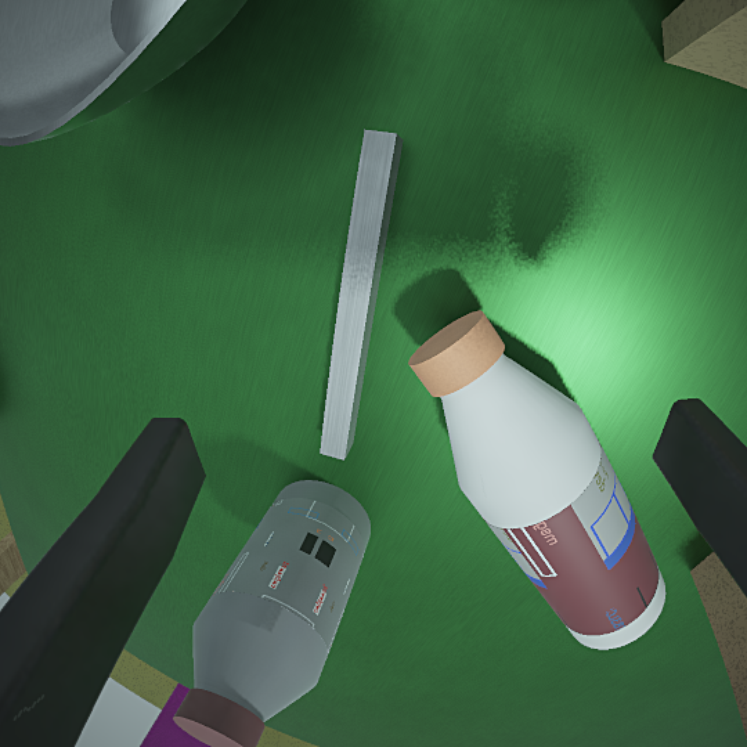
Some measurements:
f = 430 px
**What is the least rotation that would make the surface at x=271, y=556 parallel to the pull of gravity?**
0 degrees.

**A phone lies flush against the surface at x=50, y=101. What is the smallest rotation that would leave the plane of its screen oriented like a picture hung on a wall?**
30 degrees.

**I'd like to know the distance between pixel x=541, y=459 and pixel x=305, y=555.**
10.0 centimetres.

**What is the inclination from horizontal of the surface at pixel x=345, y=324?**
0 degrees.

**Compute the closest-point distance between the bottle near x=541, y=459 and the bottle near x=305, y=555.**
6.2 centimetres.

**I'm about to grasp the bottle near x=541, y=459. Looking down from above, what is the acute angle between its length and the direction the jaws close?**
55 degrees.

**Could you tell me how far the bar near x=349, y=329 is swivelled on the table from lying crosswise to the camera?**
81 degrees.

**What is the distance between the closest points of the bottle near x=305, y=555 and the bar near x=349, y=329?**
2.7 centimetres.

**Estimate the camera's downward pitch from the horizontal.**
65 degrees.

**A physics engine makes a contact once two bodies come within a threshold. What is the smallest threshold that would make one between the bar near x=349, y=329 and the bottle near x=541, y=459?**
2.1 centimetres.

